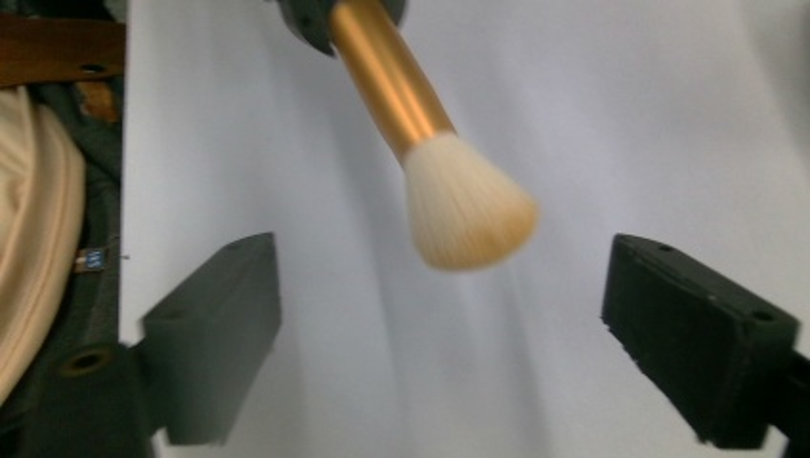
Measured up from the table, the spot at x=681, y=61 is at 0.0 inches.
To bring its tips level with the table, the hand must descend 1.9 inches.
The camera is 6.3 inches above the table.
